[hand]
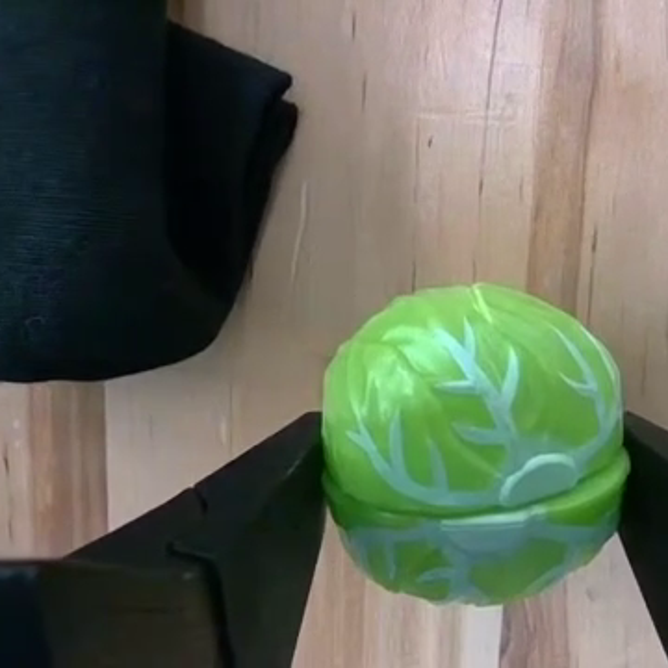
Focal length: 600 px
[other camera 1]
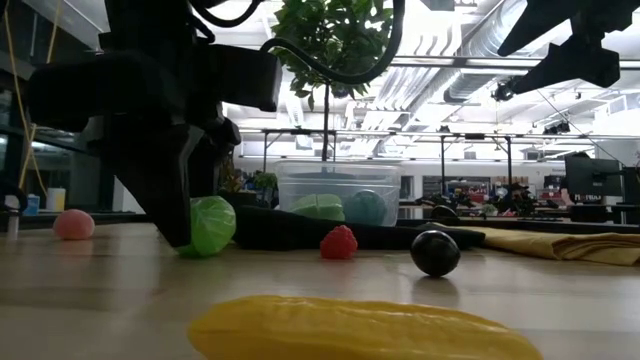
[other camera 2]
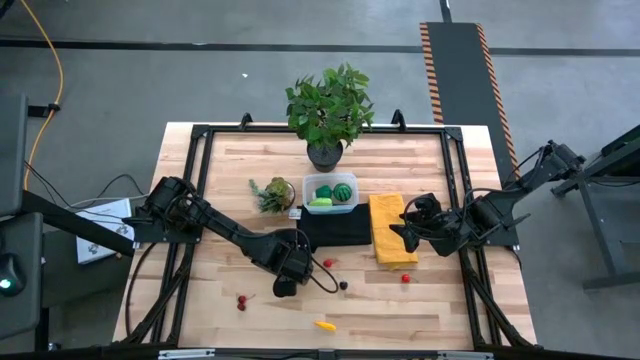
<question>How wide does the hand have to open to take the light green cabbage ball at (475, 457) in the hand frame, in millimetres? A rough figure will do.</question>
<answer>I'd estimate 42 mm.</answer>
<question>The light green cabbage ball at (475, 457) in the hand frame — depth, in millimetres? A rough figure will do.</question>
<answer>Around 76 mm.</answer>
